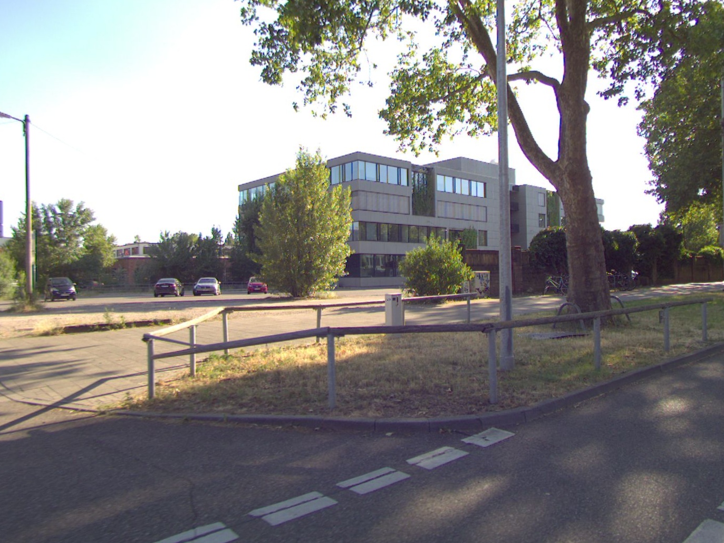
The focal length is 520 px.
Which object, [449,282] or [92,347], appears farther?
[449,282]

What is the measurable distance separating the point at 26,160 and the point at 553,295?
24362 millimetres

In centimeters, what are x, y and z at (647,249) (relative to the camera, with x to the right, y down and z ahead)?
(2112, -158, 3911)

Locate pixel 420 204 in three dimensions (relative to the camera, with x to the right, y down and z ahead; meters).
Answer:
(8.10, -8.99, 73.35)

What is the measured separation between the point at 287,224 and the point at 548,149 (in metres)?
21.6

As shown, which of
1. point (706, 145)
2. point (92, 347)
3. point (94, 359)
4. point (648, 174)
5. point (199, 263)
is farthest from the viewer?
point (199, 263)

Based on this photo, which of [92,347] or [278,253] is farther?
[278,253]

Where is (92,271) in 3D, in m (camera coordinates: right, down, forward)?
(-28.48, 0.00, 54.76)

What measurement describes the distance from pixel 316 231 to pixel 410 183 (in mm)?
42088

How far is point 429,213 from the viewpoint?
75.0m

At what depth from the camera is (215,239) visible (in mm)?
65680

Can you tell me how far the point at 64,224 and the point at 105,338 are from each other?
49.5m

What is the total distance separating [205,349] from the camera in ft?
32.1

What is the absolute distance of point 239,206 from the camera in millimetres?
73770

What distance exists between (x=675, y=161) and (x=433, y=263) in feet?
54.0

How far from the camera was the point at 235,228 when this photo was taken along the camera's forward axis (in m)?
74.2

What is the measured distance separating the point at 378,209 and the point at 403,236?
22.0 ft

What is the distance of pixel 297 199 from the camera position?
32.3 meters

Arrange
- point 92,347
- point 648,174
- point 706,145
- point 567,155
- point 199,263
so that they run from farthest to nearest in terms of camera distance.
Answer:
point 199,263 → point 648,174 → point 706,145 → point 567,155 → point 92,347

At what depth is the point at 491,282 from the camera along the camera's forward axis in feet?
82.9

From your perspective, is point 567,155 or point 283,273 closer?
point 567,155

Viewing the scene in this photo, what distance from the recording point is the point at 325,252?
112 ft

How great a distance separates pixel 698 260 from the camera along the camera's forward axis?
45.9 metres
